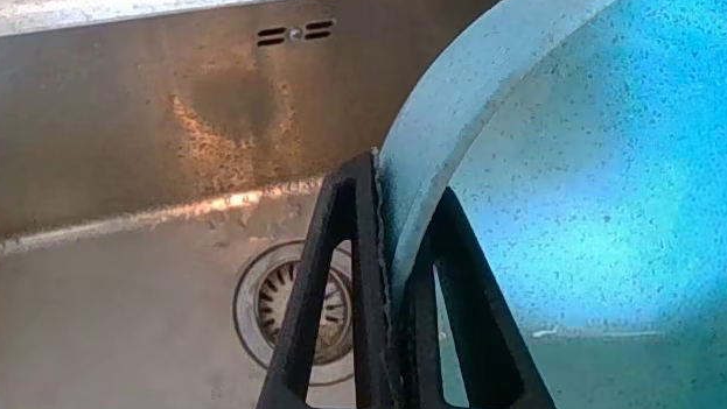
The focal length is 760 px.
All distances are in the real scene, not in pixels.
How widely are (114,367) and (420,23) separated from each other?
0.978 ft

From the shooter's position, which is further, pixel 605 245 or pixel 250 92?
pixel 250 92

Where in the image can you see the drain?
(275,301)

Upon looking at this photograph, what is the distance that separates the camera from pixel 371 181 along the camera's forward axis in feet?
0.401

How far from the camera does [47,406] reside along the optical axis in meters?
0.463

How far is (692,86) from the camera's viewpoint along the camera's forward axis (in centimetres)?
15.7

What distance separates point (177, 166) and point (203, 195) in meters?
0.043

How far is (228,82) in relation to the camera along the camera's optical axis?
466mm

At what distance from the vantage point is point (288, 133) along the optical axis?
52.8 centimetres

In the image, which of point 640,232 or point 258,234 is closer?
point 640,232

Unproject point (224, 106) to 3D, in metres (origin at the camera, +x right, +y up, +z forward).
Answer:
(-0.090, 0.063, 0.482)

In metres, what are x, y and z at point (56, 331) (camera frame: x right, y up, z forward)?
(-0.205, -0.085, 0.489)

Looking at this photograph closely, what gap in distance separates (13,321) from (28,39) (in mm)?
203

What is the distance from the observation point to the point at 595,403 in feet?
0.566

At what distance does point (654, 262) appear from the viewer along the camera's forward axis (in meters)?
0.176

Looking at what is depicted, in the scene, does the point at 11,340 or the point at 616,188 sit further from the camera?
the point at 11,340

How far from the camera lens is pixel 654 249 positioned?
17.5cm

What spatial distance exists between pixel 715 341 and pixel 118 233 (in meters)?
0.439
